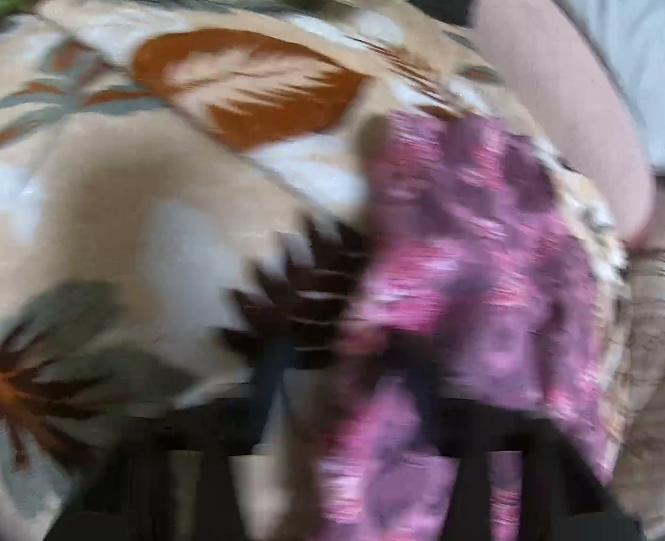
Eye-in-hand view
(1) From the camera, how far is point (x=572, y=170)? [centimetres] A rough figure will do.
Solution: approx. 34 centimetres
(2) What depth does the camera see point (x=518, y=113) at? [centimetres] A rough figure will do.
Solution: approx. 30 centimetres
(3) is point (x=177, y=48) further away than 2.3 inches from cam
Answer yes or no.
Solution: yes
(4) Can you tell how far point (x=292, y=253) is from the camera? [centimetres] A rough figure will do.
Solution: approx. 14 centimetres
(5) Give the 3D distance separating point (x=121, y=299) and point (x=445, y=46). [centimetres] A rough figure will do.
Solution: approx. 38 centimetres
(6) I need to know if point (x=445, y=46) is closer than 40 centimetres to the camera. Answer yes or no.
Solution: yes
